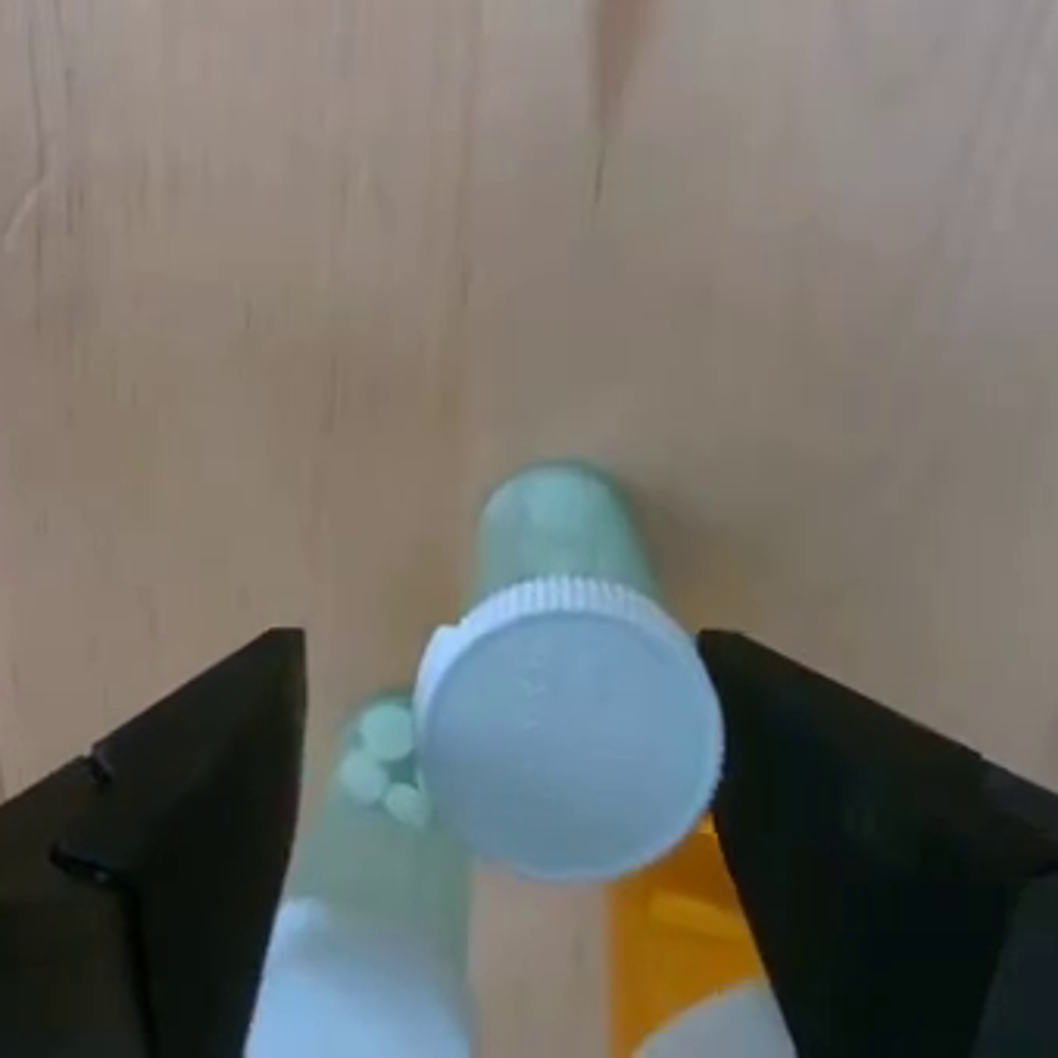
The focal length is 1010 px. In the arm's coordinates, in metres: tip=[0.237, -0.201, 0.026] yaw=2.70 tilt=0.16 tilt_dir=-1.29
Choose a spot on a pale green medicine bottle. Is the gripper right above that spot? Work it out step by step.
Pale green medicine bottle: at (566, 700)
Going straight down, the gripper lands at: (518, 680)
Offset right in the picture ≈ 0.004 m
Offset up in the picture ≈ 0.011 m
Picture right, in the arm's axes = (cos(yaw), sin(yaw)) = (cos(2.70), sin(2.70)) = (-0.904, 0.427)
Picture up, in the arm's axes = (-sin(yaw), cos(yaw)) = (-0.427, -0.904)
Move = offset right × picture right + offset up × picture up = 0.004 × (-0.904, 0.427) + 0.011 × (-0.427, -0.904) = (-0.008, -0.008) m
Goal = tip + move = (0.237, -0.201) + (-0.008, -0.008) = (0.229, -0.209) m
Distance to move = √((-0.008)² + (-0.008)²) = 0.011 m
Lined up (within 0.02 m)? 0.011 < 0.02, so yes
